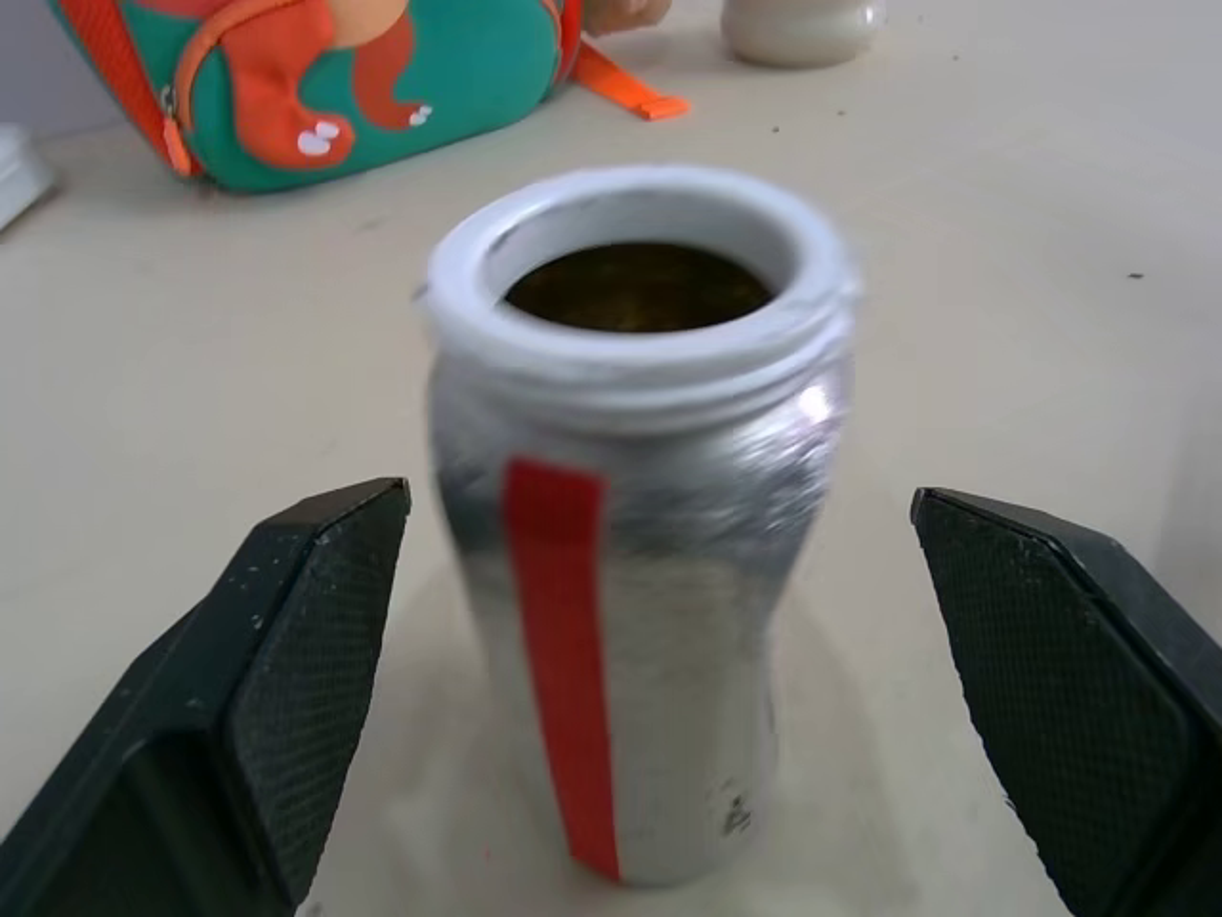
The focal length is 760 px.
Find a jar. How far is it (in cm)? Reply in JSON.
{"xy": [634, 478], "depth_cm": 7.3}
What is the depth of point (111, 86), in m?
0.347
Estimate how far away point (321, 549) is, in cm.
7.1
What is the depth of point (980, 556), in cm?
8.5
